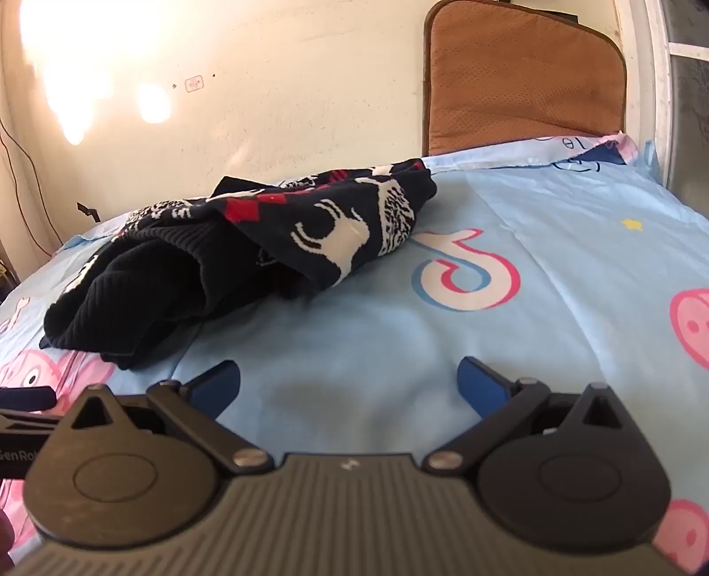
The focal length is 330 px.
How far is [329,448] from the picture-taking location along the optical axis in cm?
11.9

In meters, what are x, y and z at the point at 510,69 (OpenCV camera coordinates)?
(0.209, -0.295, 0.339)

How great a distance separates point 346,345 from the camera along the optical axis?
16.4cm

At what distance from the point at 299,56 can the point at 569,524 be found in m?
0.508

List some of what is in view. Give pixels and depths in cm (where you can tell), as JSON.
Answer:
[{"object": "brown cushion", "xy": [523, 84], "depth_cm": 34.8}, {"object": "sweater", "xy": [247, 261]}]

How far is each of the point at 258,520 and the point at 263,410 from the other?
0.338 feet

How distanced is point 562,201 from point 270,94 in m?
0.402

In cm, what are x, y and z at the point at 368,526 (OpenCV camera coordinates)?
(0.2, 3.6, 4.1)

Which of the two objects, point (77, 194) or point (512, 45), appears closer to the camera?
point (512, 45)

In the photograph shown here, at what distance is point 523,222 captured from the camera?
0.821ft

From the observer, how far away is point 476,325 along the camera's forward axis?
16.1cm

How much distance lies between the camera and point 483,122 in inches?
15.49

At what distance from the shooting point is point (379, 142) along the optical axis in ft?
1.452

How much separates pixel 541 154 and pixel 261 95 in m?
0.400

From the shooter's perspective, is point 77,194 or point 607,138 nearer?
point 607,138

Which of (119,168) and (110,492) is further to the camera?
(119,168)

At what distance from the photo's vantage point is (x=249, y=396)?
0.478 ft

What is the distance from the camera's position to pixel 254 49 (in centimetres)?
36.9
